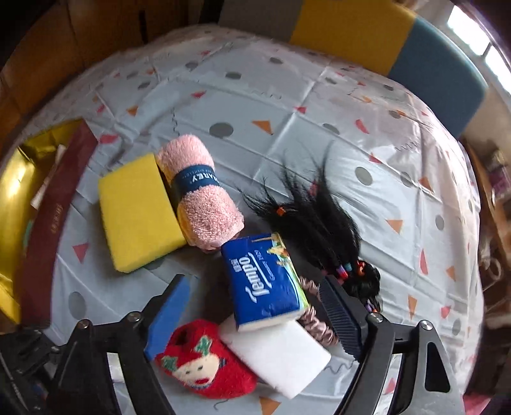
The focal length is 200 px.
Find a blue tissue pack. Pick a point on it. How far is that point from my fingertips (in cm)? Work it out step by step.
Where the fingertips would meet: at (255, 277), depth: about 12.9 cm
Blue tissue pack: at (267, 293), depth: about 13.2 cm
Ahead = object depth - fingertip depth = 13.2 - 12.9 = 0.3 cm
Right of the fingertips: about 0.8 cm
Down from the fingertips: about 1.3 cm
Total distance = sqrt(ahead^2 + right^2 + down^2) = sqrt(0.3^2 + 0.8^2 + 1.3^2) = 1.6 cm
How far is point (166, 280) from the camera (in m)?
0.17
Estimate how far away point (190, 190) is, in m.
0.16
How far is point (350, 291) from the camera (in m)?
0.15
